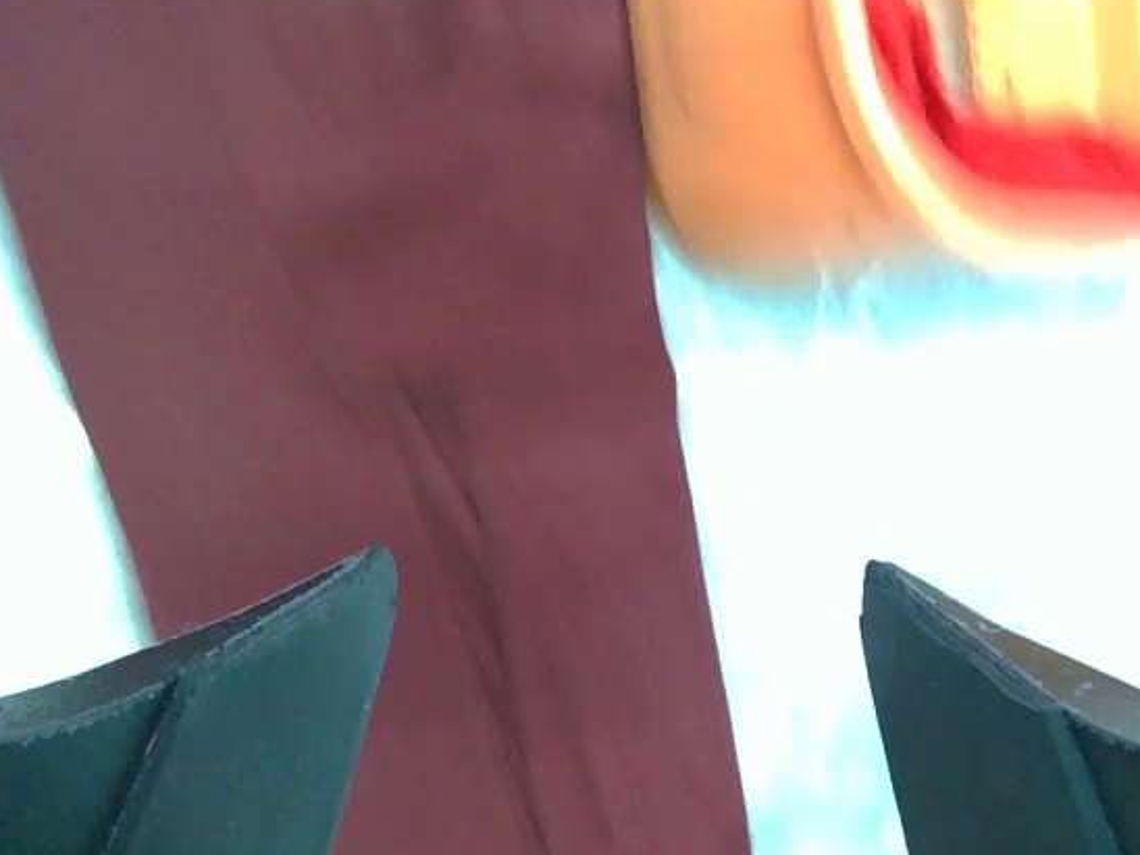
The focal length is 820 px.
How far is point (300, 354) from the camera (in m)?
0.320
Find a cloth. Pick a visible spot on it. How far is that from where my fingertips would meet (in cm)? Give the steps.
Where the fingertips would meet: at (623, 574), depth ≈ 14.9 cm
Cloth: at (329, 213), depth ≈ 32.6 cm
Forward = object depth - fingertip depth = 32.6 - 14.9 = 17.7 cm
Right of the fingertips ≈ -12.6 cm
Down from the fingertips ≈ -12.4 cm
Distance = sqrt(forward^2 + right^2 + down^2) = sqrt(17.7^2 + (-12.6)^2 + (-12.4)^2) = 25.0 cm
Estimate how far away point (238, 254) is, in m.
0.310
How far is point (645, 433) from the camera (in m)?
0.397
